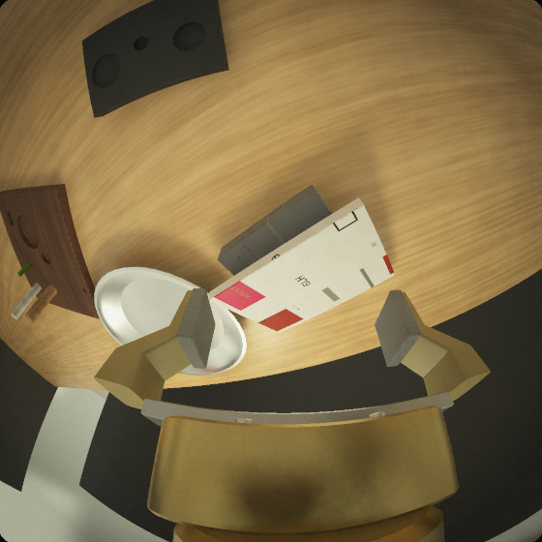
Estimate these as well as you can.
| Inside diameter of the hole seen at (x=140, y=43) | 1.0 cm |
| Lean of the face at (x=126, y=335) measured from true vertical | 54° |
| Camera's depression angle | 53° |
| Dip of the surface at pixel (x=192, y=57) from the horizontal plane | 0° |
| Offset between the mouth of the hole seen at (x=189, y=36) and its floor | 0.5 cm |
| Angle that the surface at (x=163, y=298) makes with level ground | 0° |
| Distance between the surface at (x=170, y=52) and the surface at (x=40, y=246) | 21.7 cm |
